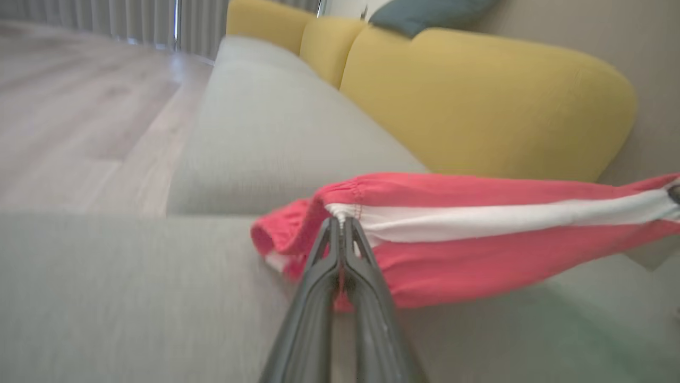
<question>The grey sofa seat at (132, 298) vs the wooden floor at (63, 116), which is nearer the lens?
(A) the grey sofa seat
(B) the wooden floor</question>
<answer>A</answer>
